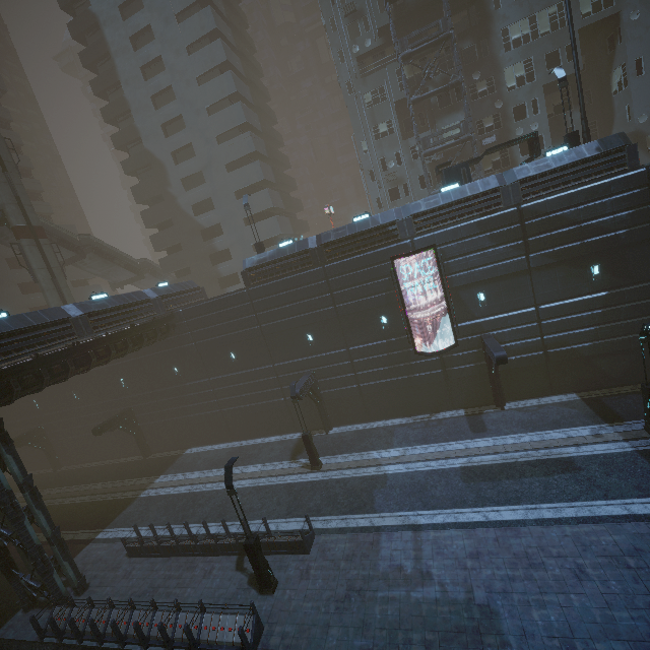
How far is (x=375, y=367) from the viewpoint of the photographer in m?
22.9

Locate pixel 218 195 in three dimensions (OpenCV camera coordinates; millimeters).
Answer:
(-12195, -14879, 37344)

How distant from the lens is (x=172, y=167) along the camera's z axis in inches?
1483

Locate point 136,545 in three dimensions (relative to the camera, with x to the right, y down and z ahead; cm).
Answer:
(-1011, 1185, 1744)

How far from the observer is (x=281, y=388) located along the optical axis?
82.7 ft

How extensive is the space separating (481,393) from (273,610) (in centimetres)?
1677

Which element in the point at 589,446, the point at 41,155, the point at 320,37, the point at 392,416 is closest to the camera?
the point at 589,446

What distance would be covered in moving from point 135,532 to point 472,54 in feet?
144

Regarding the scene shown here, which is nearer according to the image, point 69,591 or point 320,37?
point 69,591

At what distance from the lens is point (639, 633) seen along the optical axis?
29.3 feet

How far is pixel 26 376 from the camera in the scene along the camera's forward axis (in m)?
15.9

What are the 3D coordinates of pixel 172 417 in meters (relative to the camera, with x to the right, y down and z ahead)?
(-13.53, 8.23, 28.77)

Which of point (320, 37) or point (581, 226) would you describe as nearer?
point (581, 226)

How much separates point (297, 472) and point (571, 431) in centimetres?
1568

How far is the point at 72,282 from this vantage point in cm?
4362

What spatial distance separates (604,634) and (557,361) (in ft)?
46.3

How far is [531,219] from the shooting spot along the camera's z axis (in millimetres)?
18547

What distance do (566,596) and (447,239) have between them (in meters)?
16.7

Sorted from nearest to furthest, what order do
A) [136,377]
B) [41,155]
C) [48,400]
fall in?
[136,377], [48,400], [41,155]

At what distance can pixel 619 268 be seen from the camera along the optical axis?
18.1 meters

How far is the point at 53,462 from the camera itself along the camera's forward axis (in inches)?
1310

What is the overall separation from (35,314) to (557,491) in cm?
2620

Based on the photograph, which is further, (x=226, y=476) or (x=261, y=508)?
(x=261, y=508)
